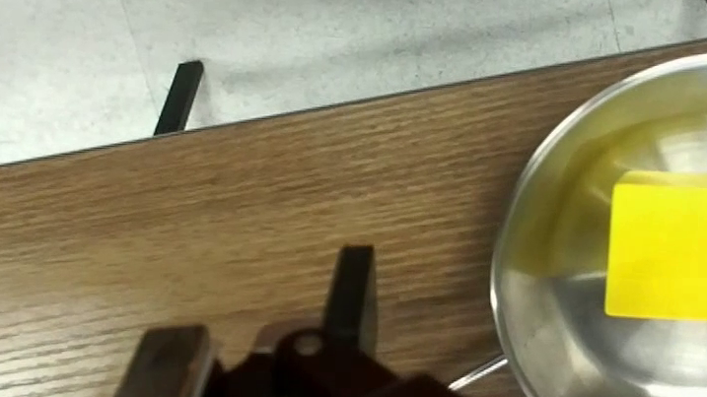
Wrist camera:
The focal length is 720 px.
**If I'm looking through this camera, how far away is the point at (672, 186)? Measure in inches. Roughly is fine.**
8 inches

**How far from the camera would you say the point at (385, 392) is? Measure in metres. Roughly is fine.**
0.10 metres

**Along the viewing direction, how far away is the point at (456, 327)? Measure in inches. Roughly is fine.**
10 inches

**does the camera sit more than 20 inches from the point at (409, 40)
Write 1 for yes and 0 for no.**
1

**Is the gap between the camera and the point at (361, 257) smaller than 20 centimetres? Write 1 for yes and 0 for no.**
1

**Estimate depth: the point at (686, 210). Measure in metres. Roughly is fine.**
0.20 metres

